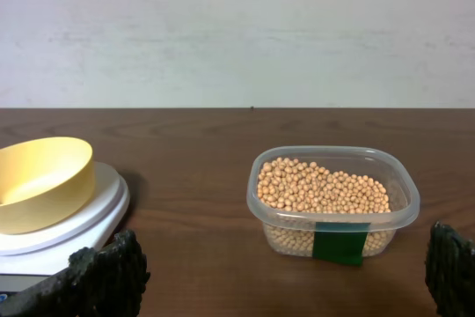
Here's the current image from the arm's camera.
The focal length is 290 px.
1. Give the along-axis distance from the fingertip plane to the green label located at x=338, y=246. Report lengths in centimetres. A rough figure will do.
14
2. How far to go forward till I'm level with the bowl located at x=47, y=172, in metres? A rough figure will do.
0.22
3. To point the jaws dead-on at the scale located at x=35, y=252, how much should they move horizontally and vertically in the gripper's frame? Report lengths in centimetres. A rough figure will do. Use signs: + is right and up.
-23, -12
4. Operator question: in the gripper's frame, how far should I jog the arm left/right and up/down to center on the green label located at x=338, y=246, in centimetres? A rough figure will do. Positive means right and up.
+6, -12
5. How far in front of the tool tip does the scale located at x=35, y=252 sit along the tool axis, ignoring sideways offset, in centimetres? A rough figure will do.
13
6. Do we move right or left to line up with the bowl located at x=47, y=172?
left
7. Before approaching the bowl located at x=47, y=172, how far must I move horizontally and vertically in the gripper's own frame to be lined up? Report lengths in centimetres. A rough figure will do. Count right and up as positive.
-27, -8
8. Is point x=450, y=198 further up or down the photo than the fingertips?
up
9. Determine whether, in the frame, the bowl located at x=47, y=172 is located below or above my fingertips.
above
